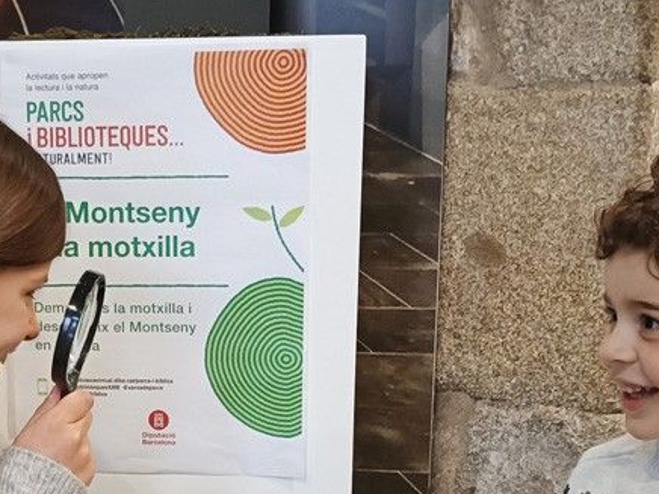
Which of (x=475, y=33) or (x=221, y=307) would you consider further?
(x=475, y=33)

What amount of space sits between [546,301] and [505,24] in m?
0.53

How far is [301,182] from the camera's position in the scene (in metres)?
1.89

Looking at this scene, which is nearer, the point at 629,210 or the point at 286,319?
the point at 629,210

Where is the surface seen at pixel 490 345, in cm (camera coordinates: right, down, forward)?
(31, 19, 240)

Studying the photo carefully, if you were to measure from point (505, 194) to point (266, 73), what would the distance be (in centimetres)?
67

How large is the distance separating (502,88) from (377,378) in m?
0.63

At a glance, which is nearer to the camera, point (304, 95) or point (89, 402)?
point (89, 402)

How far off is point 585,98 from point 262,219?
28.3 inches

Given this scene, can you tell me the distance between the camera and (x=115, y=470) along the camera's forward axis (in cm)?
193

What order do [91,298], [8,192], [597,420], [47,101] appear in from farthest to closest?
[597,420], [47,101], [91,298], [8,192]

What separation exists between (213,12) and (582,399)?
101 centimetres

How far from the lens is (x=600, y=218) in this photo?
1.39 metres

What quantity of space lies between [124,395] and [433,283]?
76 cm

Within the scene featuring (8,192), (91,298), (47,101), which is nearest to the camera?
(8,192)

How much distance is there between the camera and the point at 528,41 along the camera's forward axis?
2.30 meters

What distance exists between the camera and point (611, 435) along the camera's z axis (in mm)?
2308

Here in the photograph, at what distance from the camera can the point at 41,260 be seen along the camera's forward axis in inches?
49.0

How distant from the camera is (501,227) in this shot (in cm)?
236

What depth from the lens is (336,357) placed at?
193 cm

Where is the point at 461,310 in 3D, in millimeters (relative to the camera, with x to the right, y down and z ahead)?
(256, 126, 2412)

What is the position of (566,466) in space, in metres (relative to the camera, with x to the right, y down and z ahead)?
(0.45, 0.42, 2.36)

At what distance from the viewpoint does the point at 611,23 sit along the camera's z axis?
2.24 metres
